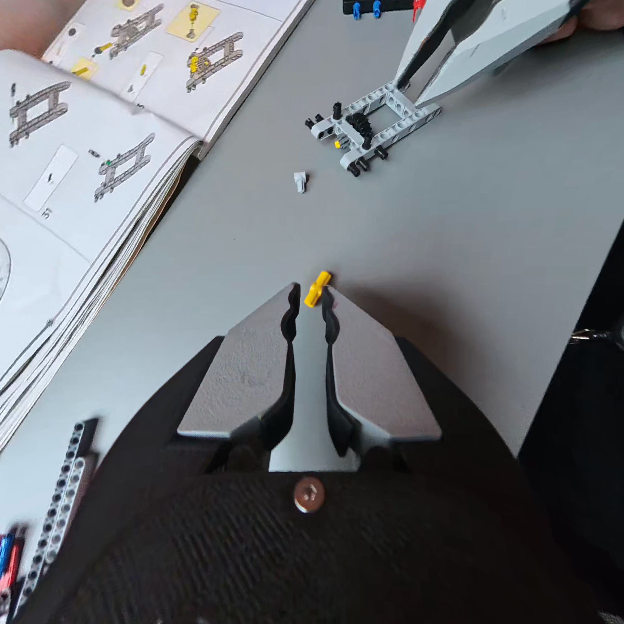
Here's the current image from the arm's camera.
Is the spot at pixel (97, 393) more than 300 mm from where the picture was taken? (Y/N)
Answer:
N.
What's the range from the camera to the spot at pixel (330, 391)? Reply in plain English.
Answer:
Around 76 mm.
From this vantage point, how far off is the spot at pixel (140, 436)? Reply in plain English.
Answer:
Somewhere near 64 mm.
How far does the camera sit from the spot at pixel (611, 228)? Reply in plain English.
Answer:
Maybe 167 mm.
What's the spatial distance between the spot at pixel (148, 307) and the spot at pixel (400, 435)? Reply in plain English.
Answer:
Looks like 186 mm.
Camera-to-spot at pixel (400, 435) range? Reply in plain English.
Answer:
64 mm or so.
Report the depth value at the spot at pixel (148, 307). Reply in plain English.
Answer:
Roughly 185 mm from the viewpoint.
